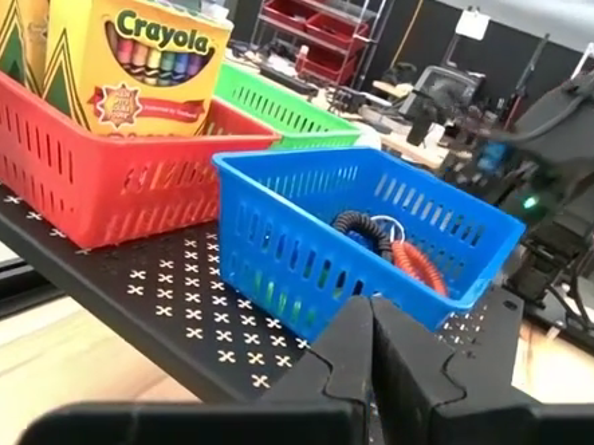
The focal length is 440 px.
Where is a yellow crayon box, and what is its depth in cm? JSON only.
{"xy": [134, 48], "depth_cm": 18.4}
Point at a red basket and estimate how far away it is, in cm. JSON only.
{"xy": [120, 189], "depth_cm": 16.9}
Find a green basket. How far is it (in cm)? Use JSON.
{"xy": [266, 107], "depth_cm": 36.7}
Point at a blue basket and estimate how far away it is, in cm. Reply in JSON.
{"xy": [295, 266], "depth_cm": 16.5}
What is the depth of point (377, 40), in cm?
449.3
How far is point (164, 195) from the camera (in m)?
0.19
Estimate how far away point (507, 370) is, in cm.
22.1
